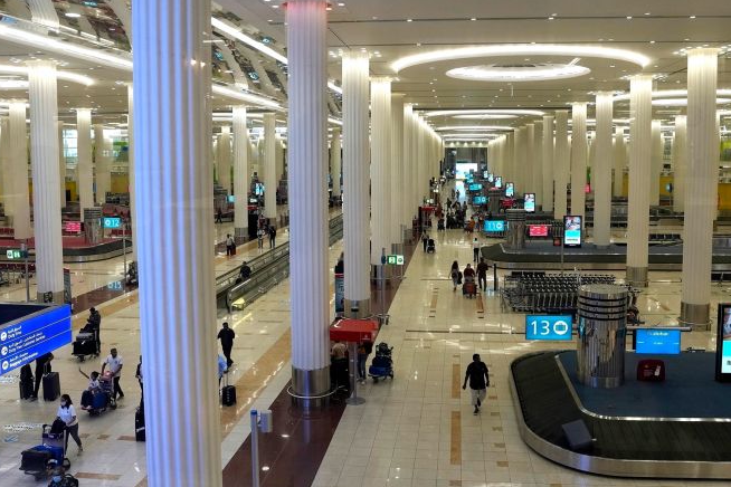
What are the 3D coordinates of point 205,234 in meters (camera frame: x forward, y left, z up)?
(7.23, 1.46, 0.08)

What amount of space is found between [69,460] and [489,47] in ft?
45.0

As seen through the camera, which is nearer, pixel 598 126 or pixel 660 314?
pixel 660 314

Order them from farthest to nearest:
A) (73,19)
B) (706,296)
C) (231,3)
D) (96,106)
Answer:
1. (96,106)
2. (706,296)
3. (73,19)
4. (231,3)

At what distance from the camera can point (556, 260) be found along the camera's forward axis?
3194 centimetres

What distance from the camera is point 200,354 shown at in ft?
24.0

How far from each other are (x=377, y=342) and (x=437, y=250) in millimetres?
20399

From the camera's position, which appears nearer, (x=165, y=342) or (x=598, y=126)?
(x=165, y=342)

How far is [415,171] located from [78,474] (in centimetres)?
3649

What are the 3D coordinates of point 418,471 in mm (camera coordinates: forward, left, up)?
(10943, -737, -3178)

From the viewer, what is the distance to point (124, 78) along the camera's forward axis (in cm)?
2835

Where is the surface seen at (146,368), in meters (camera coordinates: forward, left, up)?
(7.26, 2.01, -1.15)

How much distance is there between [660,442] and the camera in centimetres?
1135

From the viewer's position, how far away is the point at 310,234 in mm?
14051

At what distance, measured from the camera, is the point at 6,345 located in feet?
34.6

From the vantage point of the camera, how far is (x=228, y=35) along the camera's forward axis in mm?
20496

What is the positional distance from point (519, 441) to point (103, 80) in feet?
73.9

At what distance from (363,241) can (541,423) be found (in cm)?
904

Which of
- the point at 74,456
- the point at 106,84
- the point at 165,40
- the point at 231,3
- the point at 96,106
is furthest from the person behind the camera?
the point at 96,106

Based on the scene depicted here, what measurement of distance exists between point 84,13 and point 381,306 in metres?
11.5

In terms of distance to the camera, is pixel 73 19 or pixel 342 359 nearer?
pixel 342 359

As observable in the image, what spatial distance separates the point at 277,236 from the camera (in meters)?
48.5

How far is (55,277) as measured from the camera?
79.5 ft
